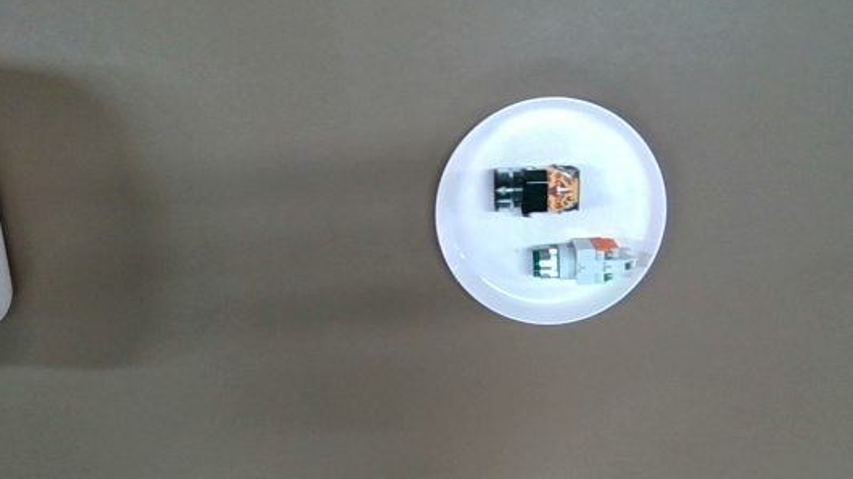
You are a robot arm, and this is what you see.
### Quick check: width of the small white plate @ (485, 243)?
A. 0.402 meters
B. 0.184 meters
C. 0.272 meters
B. 0.184 meters

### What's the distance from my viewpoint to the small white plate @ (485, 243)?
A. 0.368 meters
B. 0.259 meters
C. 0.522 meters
C. 0.522 meters

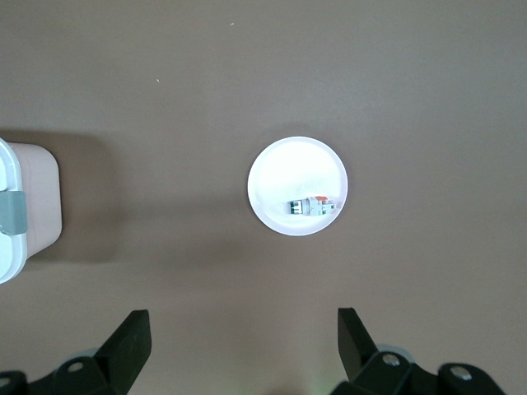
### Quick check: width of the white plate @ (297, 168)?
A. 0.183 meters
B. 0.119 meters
A. 0.183 meters

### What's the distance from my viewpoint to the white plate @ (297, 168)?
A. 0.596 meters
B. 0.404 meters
A. 0.596 meters

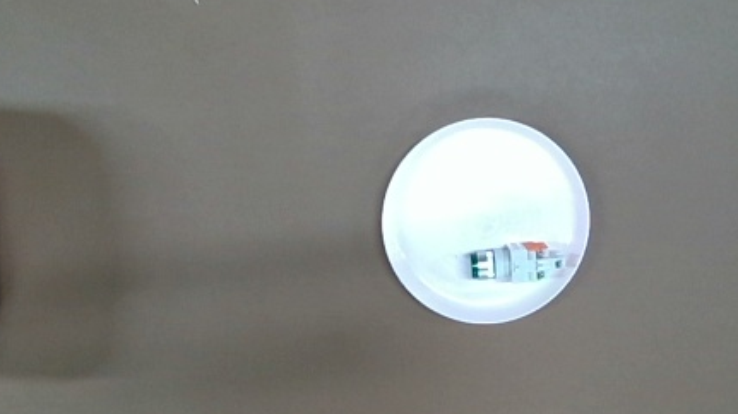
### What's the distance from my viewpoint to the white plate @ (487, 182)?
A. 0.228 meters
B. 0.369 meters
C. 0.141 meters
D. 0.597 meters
D. 0.597 meters

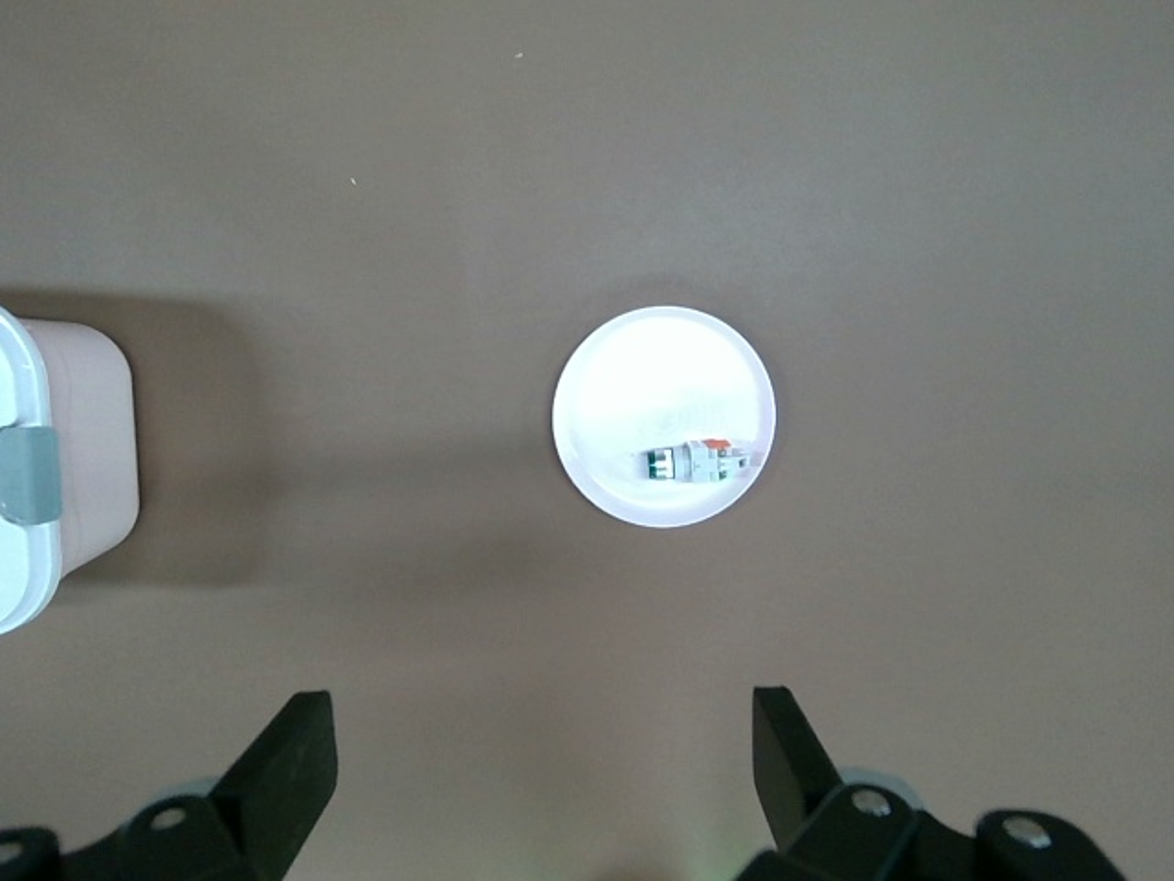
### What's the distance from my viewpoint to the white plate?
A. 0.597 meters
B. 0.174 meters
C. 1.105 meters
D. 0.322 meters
A. 0.597 meters

